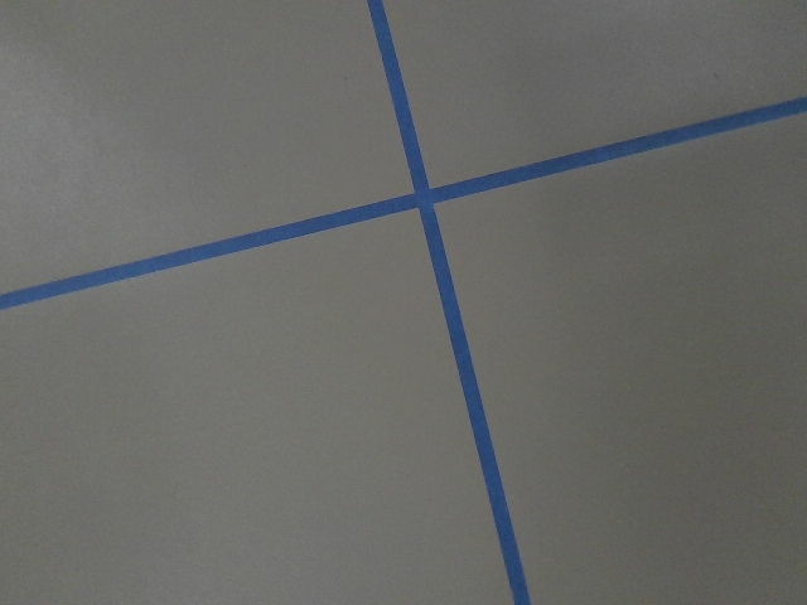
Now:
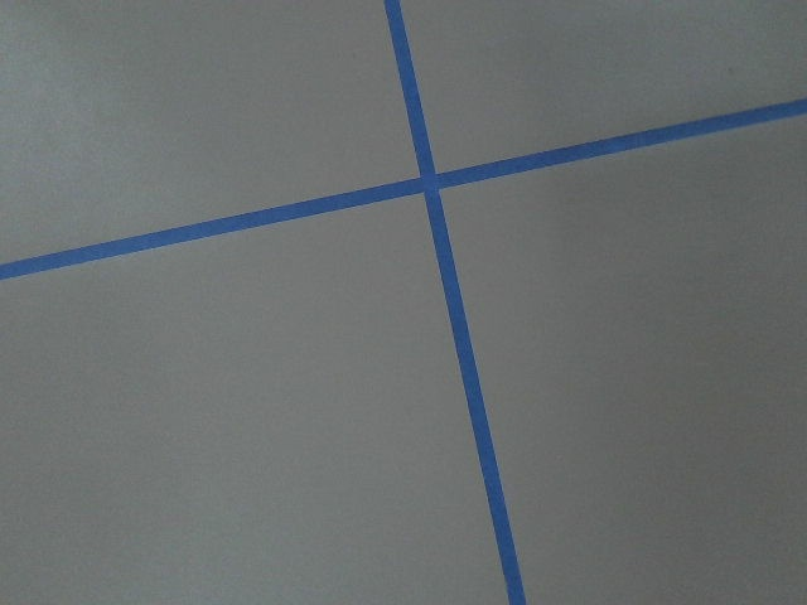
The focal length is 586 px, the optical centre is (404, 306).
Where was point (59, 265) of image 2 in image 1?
[62, 292]
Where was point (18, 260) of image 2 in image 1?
[22, 289]
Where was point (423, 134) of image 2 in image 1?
[415, 150]
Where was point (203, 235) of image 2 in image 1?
[203, 257]
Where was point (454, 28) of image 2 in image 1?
[442, 46]
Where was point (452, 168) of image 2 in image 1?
[445, 182]
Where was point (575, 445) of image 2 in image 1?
[579, 453]
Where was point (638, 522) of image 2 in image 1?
[646, 528]
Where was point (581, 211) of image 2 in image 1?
[574, 219]
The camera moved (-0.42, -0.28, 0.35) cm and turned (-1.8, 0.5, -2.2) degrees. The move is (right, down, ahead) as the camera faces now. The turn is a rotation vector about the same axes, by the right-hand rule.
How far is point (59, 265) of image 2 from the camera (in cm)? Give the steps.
Same point in image 1: (62, 292)
Lens distortion: small
With the camera's turn undone = (62, 292) rotated by (1.8, -0.5, 2.2) degrees = (56, 260)
Parallax in y = 260 - 265 = -5 px, too small to triangulate
Depth ≈ 38.1 cm
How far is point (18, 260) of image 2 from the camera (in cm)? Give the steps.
Same point in image 1: (22, 289)
Lens distortion: small
With the camera's turn undone = (22, 289) rotated by (1.8, -0.5, 2.2) degrees = (15, 256)
Parallax in y = 256 - 260 = -4 px, too small to triangulate
Depth ≈ 38.2 cm
